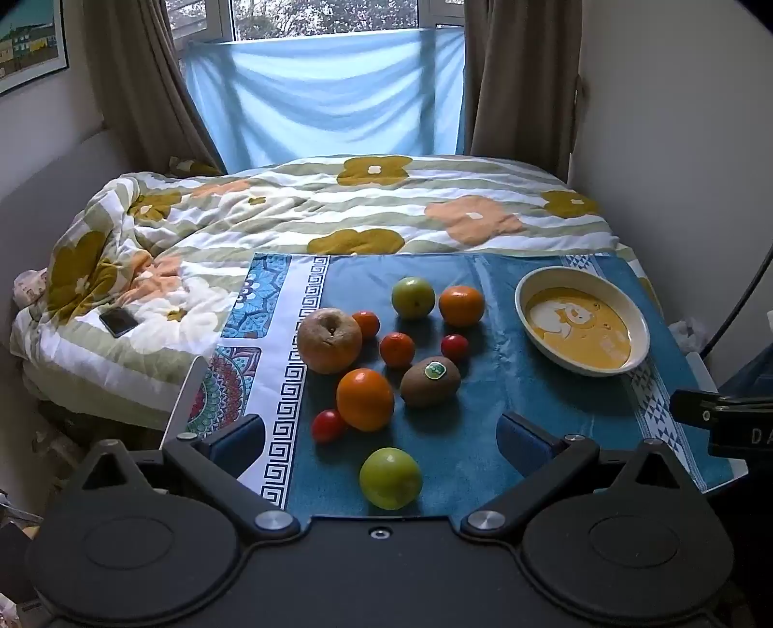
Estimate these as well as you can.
**Check whether the width of the kiwi at pixel 430,382 is under 40 millimetres. True or false?**
false

**Which lies at a shorter distance from the camera: the brown apple at pixel 328,339 or the cream bowl at pixel 625,309?**
the brown apple

**Depth-wise, the blue cloth at pixel 459,434 or the phone at pixel 118,322: which comes first?**
the blue cloth

**Given the kiwi at pixel 430,382 and the flowered quilt at pixel 338,206, return the one farther from the camera.**
the flowered quilt

**Tell me how wide the brown apple at pixel 328,339 is. A rough figure will do. Spell it out.**
sixty-nine millimetres

